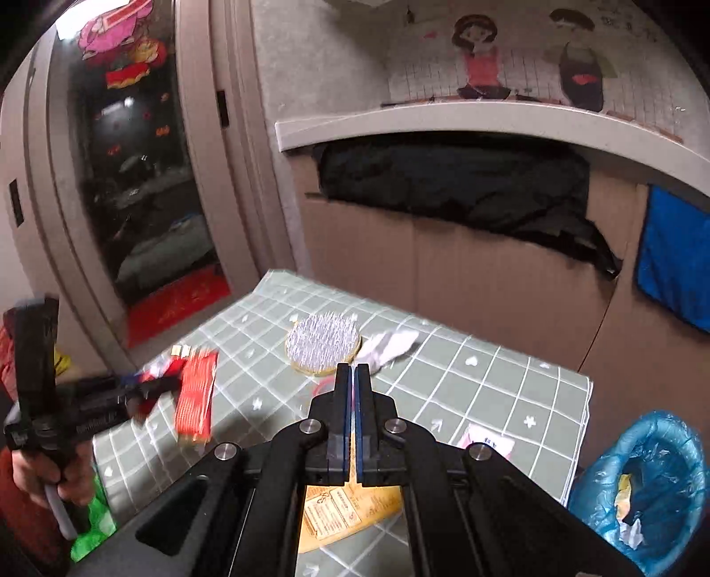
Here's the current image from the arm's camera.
The extra depth of the surface at (272, 257) over the surface at (374, 121) is 45.9 cm.
The extra depth of the round brush at pixel (322, 346) over the yellow packet at pixel (346, 511) is 18.1 cm.
The extra depth of the surface at (401, 410) over the wrapper at pixel (195, 395) is 10.2 cm.
The extra depth of the surface at (398, 75) over the table at pixel (488, 382) is 61.4 cm.
